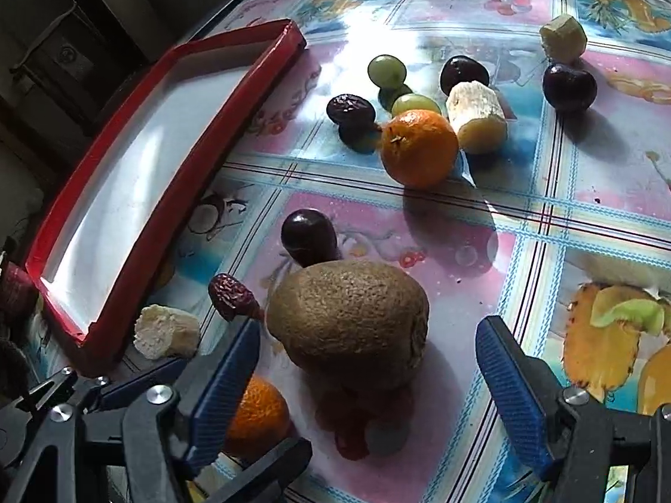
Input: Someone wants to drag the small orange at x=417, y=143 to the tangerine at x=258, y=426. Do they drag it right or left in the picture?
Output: left
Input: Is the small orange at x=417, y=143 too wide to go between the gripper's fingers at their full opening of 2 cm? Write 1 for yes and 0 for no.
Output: 1
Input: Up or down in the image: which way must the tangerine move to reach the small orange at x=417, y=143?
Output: up
